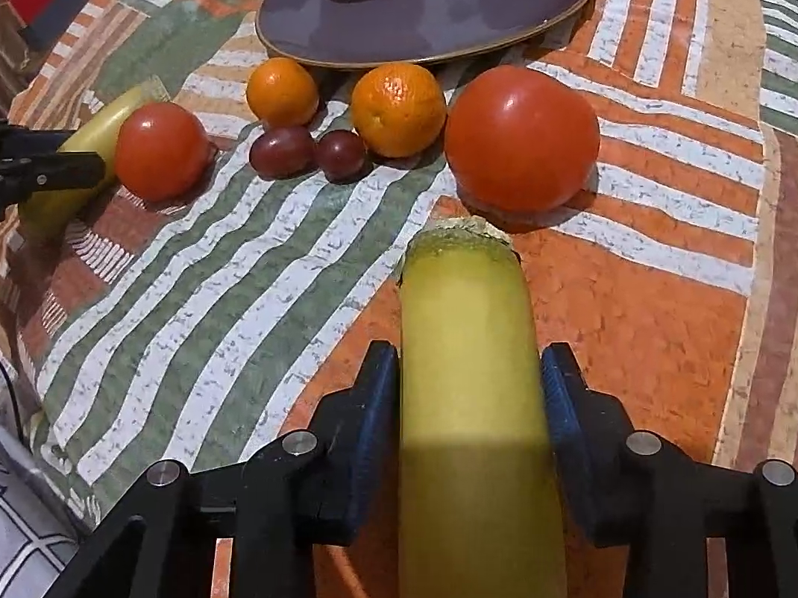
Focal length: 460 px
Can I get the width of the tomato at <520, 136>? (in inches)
around 1.9 inches
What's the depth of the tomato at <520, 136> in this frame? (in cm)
around 13.3 centimetres
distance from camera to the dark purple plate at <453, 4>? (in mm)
around 230 millimetres
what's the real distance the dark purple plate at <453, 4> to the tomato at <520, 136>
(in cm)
around 14.1 centimetres
